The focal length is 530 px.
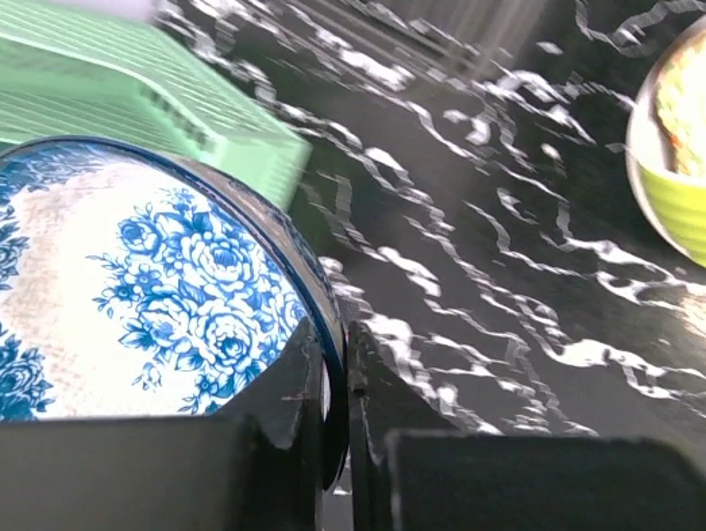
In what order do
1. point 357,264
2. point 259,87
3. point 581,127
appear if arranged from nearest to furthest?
point 581,127, point 357,264, point 259,87

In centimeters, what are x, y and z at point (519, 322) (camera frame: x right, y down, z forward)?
(10.6, 3.6, 33.8)

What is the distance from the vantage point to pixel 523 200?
32.6 centimetres

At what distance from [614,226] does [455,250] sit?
10.2 centimetres

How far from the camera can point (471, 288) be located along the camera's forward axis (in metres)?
0.36

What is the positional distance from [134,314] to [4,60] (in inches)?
16.68

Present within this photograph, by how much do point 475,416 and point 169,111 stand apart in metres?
0.55

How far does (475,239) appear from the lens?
350 mm

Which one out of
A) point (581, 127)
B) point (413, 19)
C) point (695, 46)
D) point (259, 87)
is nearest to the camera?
point (695, 46)

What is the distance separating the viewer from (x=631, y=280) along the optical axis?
0.29 meters

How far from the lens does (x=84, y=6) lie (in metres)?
0.49

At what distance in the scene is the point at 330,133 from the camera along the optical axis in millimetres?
417

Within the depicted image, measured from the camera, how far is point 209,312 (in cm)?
17.2

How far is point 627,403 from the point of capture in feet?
0.99

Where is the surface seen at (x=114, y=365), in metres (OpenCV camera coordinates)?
(-0.078, 0.032, 0.170)

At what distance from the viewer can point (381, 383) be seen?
0.320 ft

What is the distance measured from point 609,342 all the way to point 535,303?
0.155ft

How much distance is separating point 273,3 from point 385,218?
0.694 ft

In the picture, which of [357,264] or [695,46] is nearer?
[695,46]

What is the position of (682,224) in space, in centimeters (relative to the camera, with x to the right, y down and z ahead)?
(12.6, -1.5, 20.0)

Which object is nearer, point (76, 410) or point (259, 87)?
point (76, 410)

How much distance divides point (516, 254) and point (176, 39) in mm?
410
